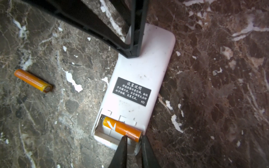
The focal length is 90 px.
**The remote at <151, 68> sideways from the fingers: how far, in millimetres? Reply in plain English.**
Measured left/right from the fingertips, the remote at <151, 68> sits 20 millimetres to the right.

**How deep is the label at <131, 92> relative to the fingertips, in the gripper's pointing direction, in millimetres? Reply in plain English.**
For the fingertips to be even with the label at <131, 92>, the arm must advance 23 millimetres.

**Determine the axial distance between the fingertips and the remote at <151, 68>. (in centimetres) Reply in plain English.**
Only counting the approach direction, the remote at <151, 68> is forward of the fingertip plane by 3.5 centimetres.

